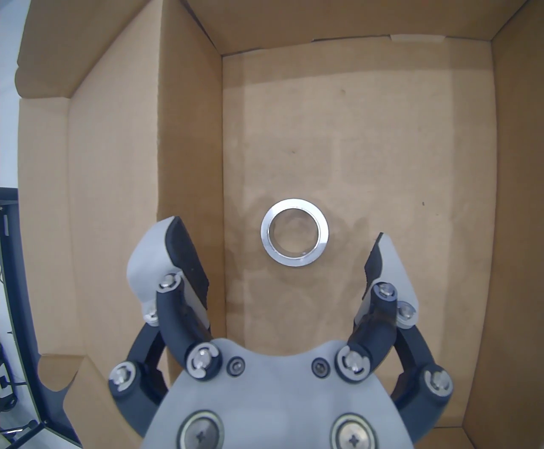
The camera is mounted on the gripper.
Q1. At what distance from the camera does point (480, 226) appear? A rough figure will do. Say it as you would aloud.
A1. One hundred thirty-seven millimetres.

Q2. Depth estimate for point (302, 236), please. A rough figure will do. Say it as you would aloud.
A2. One hundred sixty-six millimetres.

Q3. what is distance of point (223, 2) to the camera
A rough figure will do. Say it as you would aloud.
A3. One hundred eighteen millimetres.

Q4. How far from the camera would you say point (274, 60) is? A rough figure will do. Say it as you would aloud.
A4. One hundred fifty-six millimetres.

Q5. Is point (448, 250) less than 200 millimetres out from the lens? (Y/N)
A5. Y.

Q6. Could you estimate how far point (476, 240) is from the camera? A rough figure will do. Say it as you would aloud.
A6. One hundred thirty-eight millimetres.

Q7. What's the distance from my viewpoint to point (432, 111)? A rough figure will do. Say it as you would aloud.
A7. One hundred thirty-seven millimetres.

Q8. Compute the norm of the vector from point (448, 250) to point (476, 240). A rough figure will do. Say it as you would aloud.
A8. Twenty millimetres.

